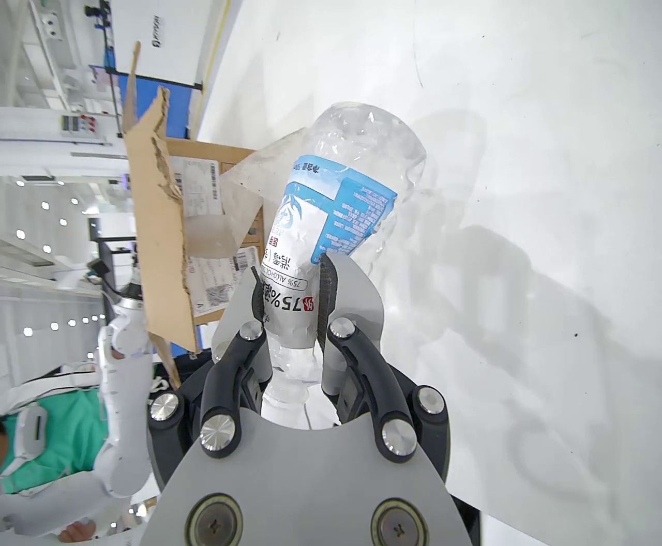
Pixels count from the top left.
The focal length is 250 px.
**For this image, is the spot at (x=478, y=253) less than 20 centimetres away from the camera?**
yes

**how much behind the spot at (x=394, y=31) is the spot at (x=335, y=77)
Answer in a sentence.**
From the viewpoint, the spot at (x=335, y=77) is farther than the spot at (x=394, y=31) by approximately 5.4 centimetres.

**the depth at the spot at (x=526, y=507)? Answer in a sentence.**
From the lens, the spot at (x=526, y=507) is about 12.0 centimetres away.

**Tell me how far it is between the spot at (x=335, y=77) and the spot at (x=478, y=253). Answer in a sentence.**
A string stretched from the spot at (x=335, y=77) to the spot at (x=478, y=253) would measure 19.3 centimetres.

